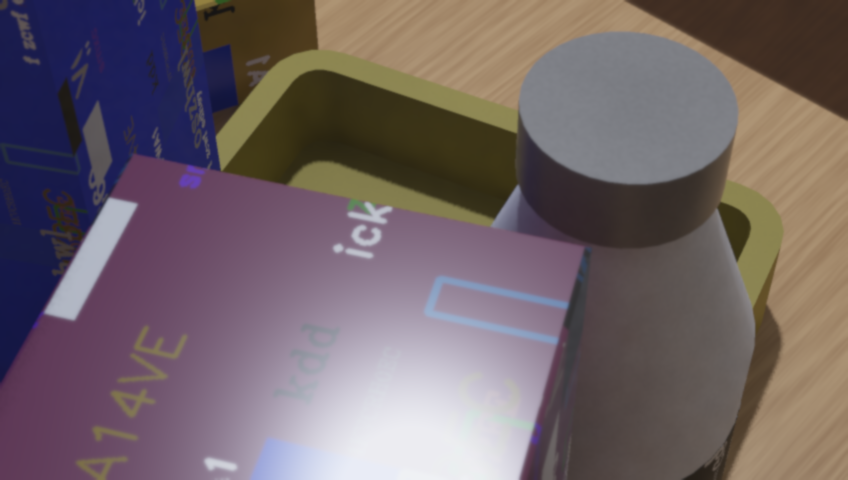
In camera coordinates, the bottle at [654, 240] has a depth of 21.3 centimeters.
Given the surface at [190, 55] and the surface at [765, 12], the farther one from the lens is the surface at [765, 12].
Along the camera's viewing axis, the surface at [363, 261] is 19.2 centimeters out.
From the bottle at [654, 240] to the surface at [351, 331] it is 5.0 centimeters.
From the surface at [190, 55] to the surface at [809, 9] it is 169.0 centimeters.
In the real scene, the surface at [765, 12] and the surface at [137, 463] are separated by 177.3 centimeters, point to point.
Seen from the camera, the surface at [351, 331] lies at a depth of 18.4 centimeters.
